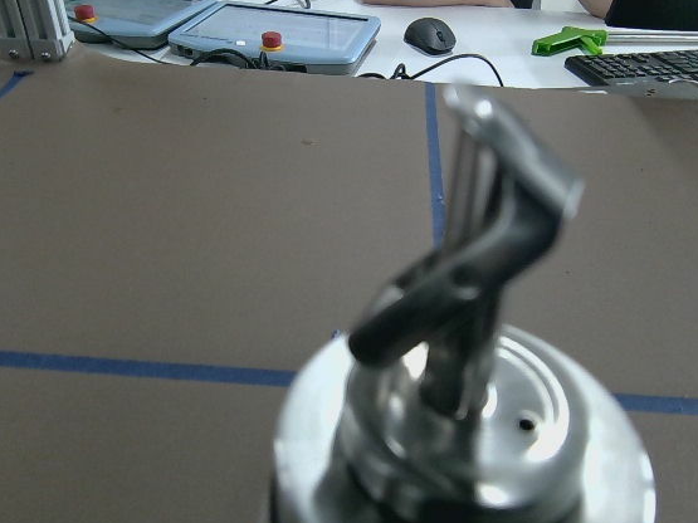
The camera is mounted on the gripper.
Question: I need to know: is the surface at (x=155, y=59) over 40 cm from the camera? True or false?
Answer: true

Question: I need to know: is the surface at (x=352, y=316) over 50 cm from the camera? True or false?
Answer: false

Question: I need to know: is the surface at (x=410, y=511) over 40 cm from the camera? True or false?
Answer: false

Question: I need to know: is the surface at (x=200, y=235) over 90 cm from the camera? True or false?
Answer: false

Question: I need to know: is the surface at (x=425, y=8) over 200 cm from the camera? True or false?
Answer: false

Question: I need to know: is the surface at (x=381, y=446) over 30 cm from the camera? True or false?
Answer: false

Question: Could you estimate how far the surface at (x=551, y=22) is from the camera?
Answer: The surface at (x=551, y=22) appears at a camera distance of 111.9 cm.

